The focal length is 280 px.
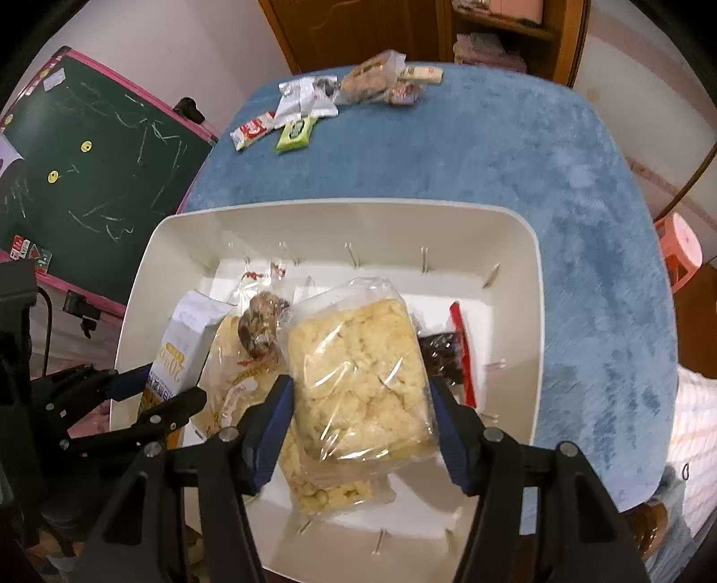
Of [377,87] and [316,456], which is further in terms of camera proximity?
[377,87]

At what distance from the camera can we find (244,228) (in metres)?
0.21

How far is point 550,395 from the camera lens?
178mm

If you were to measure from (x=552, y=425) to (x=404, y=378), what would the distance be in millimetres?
169

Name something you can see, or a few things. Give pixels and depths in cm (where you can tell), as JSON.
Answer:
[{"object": "blue-covered table", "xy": [559, 202], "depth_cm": 22.0}, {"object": "orange stool", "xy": [678, 247]}, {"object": "tub", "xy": [313, 210], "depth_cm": 17.5}]

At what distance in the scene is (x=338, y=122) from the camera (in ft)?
1.02

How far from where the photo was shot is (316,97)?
0.973 ft

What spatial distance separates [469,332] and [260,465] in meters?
0.18

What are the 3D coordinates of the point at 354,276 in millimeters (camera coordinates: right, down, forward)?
(-4, -28, 240)

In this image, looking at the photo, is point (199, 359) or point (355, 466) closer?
point (355, 466)

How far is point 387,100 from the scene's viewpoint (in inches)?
11.25

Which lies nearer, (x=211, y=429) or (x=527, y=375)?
(x=527, y=375)

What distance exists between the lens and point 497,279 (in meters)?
0.19

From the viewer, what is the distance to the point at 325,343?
11.9cm

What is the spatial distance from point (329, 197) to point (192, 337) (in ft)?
0.65

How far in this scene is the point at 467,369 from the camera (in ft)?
0.58

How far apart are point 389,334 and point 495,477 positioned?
7.3 centimetres

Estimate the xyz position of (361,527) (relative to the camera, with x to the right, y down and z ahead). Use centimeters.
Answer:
(0.2, 18.3, 17.7)
